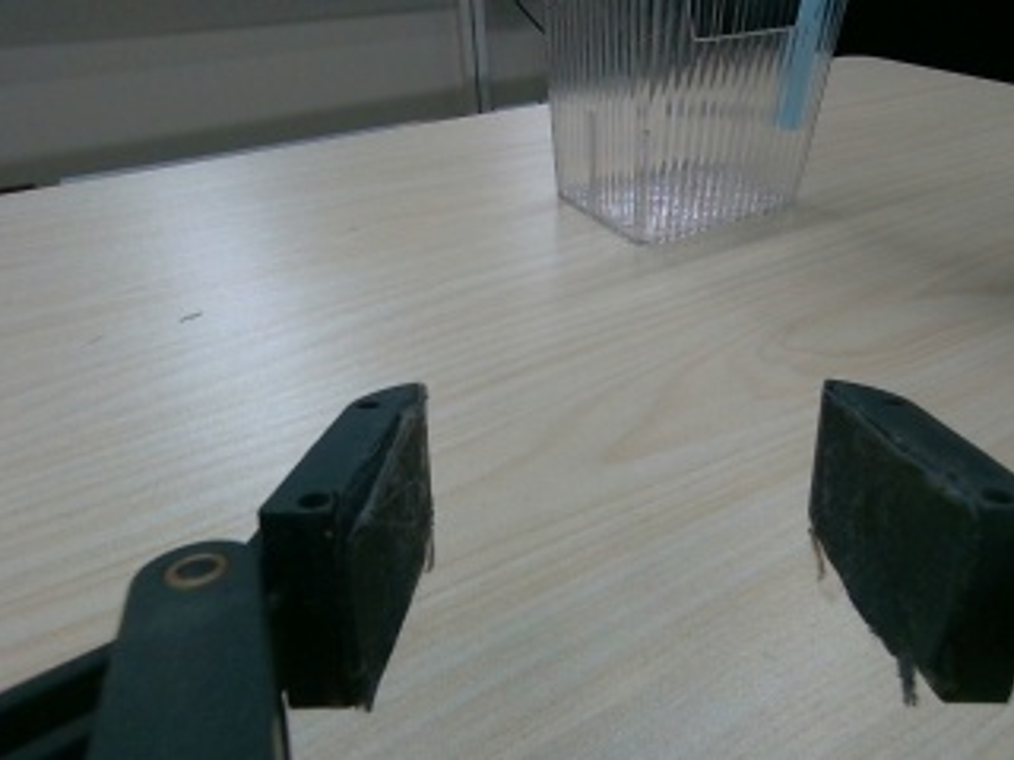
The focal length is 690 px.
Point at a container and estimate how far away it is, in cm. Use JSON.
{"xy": [682, 109], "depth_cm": 27.4}
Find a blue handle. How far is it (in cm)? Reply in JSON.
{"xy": [800, 71], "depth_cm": 29.3}
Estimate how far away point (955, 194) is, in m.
0.362
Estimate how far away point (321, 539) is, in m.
0.067
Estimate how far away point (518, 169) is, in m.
0.395
